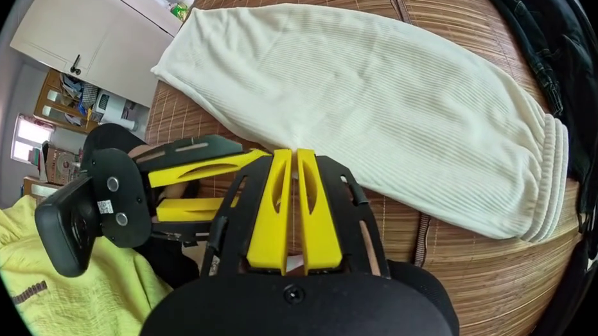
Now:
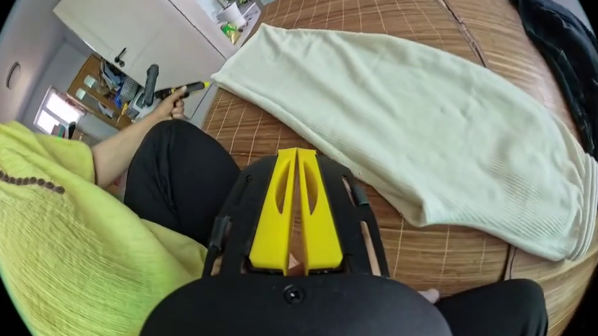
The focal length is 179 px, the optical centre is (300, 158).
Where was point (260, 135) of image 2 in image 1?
[187, 122]
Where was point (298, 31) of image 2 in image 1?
[220, 11]
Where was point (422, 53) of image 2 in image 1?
[323, 16]
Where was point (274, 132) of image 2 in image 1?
[196, 117]
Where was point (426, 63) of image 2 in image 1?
[326, 26]
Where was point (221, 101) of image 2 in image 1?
[161, 93]
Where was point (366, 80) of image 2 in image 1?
[266, 55]
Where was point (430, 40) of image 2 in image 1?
[343, 0]
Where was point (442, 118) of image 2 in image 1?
[335, 82]
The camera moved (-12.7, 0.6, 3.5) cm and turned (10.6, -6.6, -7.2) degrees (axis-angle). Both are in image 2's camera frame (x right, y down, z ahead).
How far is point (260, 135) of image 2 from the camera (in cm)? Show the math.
In image 1: (187, 122)
Lens distortion: too large to triangulate
Depth ≈ 38.7 cm
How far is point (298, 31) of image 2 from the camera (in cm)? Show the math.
In image 1: (220, 11)
Lens distortion: too large to triangulate
Depth ≈ 43.9 cm
